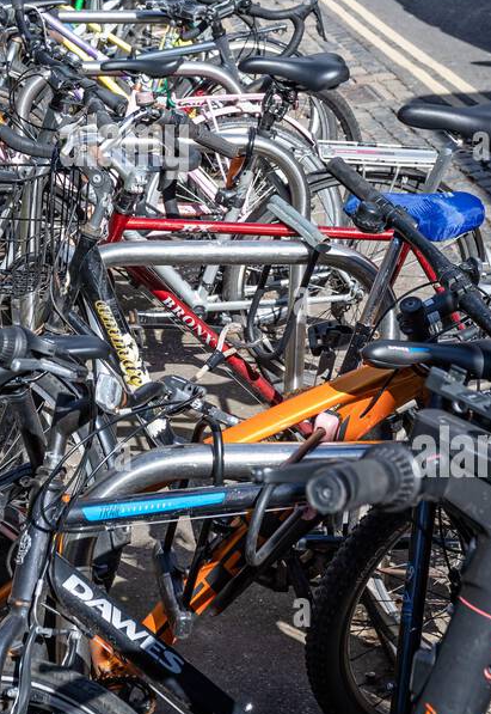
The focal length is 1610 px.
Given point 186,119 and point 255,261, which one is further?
point 186,119

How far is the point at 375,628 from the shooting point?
350cm

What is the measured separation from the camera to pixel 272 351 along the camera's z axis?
15.6 feet

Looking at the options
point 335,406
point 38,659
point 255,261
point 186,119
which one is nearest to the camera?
point 38,659

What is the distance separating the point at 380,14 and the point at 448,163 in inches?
315

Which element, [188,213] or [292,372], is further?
[188,213]

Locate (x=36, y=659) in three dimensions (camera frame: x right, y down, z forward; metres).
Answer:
(-0.34, 0.48, 2.62)

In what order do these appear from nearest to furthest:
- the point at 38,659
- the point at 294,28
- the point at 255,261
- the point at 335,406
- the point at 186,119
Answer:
the point at 38,659 → the point at 335,406 → the point at 255,261 → the point at 186,119 → the point at 294,28

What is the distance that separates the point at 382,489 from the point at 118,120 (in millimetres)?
2906

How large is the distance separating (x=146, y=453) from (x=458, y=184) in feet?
17.5

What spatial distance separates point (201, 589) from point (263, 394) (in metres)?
1.10

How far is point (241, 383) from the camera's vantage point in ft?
15.0

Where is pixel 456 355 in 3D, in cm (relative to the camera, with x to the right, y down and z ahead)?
(36, 0, 283)

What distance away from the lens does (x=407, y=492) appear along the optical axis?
2311mm

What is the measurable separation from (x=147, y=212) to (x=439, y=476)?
8.81 ft

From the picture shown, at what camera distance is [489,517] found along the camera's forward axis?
2.45 metres

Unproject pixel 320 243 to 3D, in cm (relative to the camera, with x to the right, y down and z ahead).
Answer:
(20, -30, 429)

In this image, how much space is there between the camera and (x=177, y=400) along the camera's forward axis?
9.95 ft

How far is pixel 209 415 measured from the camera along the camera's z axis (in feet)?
10.4

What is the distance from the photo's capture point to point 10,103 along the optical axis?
546 cm

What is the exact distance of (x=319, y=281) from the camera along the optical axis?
5.34 meters

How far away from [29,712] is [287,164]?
3100 mm

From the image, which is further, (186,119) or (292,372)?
(186,119)
